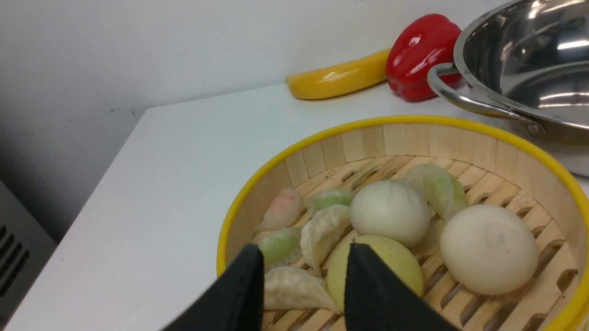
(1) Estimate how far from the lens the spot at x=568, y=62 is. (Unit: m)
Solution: About 0.432 m
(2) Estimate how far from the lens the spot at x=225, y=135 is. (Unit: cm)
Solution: About 50.3 cm
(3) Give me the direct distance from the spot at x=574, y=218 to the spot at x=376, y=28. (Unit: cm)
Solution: About 36.6 cm
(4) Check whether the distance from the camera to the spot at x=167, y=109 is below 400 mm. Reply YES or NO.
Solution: NO
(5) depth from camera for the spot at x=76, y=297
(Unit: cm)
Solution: About 34.1 cm
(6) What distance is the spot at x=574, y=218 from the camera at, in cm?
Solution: About 24.7 cm
